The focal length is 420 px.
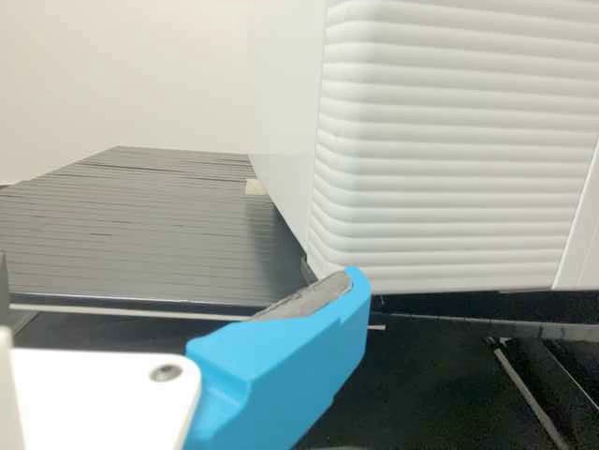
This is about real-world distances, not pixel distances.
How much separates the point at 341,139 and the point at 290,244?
0.224 meters

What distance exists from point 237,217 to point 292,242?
0.095 meters

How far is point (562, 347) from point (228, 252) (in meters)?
0.329

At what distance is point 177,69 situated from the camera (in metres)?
0.860

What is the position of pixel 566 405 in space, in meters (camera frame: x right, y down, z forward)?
(0.252, 0.170, 0.397)

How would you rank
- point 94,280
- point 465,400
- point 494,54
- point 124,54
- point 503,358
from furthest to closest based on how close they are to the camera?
point 124,54
point 503,358
point 465,400
point 94,280
point 494,54

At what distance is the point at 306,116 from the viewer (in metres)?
0.247

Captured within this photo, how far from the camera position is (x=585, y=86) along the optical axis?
0.635 feet

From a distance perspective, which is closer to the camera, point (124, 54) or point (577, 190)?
point (577, 190)

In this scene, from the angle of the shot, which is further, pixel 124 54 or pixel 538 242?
pixel 124 54

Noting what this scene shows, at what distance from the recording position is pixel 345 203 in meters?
0.194

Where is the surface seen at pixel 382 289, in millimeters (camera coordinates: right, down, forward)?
(42, 33, 214)

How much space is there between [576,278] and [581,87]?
10.4cm

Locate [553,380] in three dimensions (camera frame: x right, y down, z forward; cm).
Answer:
(25.3, 15.5, 42.1)

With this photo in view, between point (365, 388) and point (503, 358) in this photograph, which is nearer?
point (365, 388)

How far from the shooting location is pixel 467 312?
29.4cm

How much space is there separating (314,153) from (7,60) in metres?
0.914

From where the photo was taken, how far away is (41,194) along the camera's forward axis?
0.518 m

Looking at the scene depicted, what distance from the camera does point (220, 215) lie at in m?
0.479

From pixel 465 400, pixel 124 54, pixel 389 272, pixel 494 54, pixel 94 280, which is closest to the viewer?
pixel 494 54

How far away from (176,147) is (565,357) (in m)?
0.787

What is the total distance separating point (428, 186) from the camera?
199mm

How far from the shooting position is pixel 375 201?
19.6 centimetres
